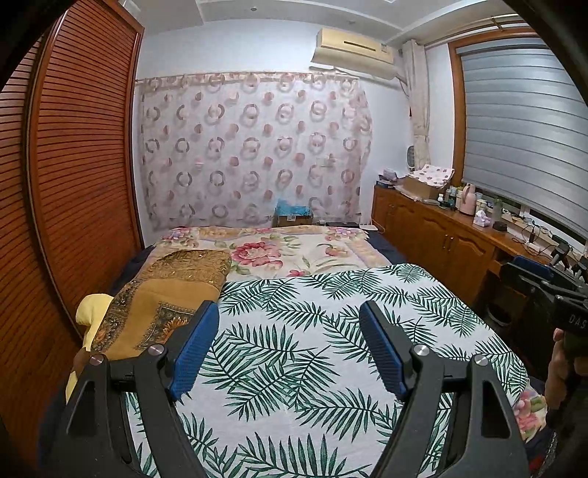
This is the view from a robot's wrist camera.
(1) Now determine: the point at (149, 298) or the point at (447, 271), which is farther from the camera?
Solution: The point at (447, 271) is further.
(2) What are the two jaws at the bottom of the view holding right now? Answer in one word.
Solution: Nothing
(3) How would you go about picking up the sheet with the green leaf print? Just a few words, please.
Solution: Pinch an edge and lift gently
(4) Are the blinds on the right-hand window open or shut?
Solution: Shut
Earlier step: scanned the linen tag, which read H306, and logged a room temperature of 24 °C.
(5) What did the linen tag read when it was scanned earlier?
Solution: The linen tag read H306.
